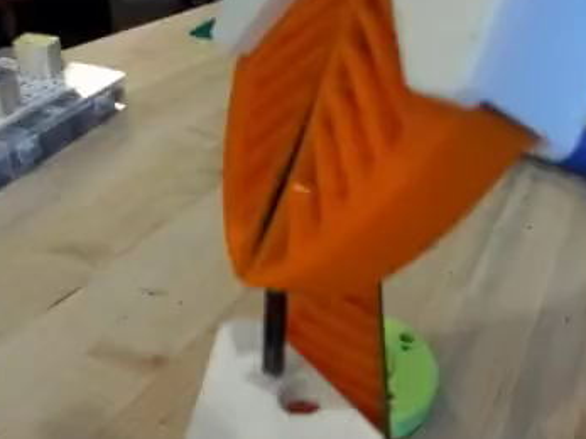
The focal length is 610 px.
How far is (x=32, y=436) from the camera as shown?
32.7cm

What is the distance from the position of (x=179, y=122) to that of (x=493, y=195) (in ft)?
1.037

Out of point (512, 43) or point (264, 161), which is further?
point (264, 161)

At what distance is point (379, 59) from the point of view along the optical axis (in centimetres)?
12.8

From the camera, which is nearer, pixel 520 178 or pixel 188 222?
pixel 188 222

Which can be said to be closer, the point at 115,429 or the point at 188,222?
the point at 115,429

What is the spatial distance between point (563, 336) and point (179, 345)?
25.5 cm

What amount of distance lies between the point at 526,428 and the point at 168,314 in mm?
231

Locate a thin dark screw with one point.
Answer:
[274, 323]

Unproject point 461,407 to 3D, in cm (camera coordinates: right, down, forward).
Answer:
(9.9, 11.1, 34.9)

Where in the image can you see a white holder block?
(250, 426)

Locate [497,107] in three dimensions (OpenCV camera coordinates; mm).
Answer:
(37, -20, 108)

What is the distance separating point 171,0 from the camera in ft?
8.441

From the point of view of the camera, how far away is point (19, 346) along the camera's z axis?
0.377 meters

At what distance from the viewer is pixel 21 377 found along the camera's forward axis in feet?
1.175

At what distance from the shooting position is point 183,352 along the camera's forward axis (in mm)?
378

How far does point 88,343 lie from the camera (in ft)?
1.249

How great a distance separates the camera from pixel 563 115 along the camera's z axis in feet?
0.379

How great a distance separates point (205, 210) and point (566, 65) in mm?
416
